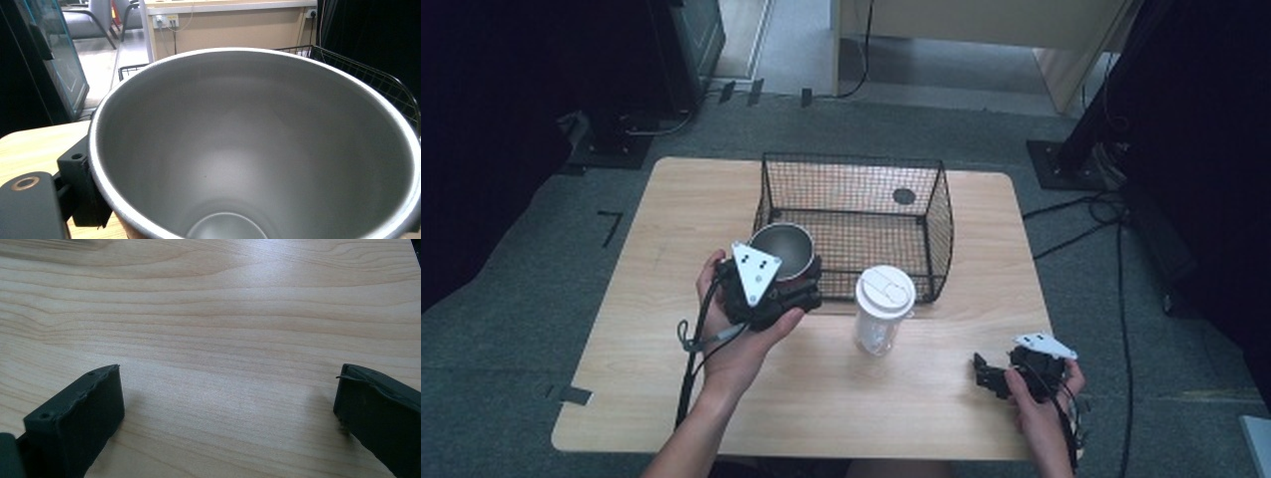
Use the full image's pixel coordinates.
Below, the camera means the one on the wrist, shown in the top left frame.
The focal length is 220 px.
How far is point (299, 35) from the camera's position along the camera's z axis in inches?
70.37

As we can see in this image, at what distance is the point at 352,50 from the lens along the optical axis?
4.152 feet

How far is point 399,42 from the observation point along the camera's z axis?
1032mm

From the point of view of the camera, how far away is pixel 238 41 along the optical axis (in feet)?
5.501

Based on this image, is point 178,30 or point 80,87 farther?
point 80,87

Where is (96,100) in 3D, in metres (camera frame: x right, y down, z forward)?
(-0.980, -0.167, 1.832)

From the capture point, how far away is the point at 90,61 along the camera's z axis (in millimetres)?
2572

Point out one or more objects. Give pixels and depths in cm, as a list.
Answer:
- cup (257, 144): 14.5 cm

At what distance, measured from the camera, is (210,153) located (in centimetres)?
14.8

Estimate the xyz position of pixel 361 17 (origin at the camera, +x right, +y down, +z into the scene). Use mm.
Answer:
(832, -561, 1175)

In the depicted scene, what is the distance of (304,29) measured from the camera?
175.4 cm

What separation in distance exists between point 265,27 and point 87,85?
1.549 meters

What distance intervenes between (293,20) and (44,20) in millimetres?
1717

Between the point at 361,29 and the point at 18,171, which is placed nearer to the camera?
the point at 18,171

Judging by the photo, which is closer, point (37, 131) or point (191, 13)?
point (37, 131)

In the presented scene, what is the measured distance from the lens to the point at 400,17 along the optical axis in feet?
3.331

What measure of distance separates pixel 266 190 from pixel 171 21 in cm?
150.4

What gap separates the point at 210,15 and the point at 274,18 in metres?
0.529
